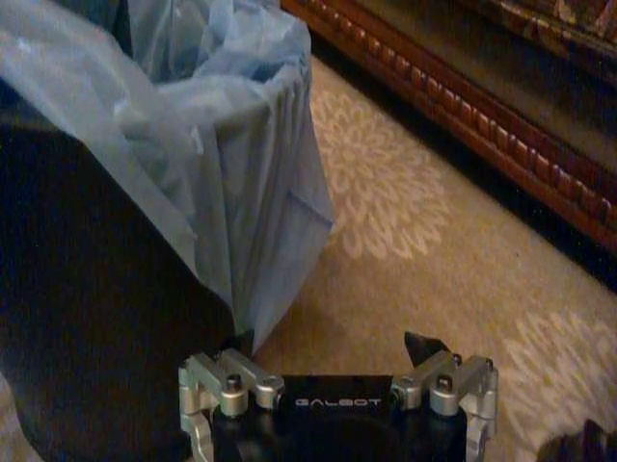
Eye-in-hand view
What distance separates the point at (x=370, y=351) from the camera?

421 millimetres from the camera.

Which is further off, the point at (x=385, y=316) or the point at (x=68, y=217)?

The point at (x=385, y=316) lies farther out.

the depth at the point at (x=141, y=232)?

Approximately 148 millimetres.

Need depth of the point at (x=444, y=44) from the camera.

Maybe 634 millimetres.

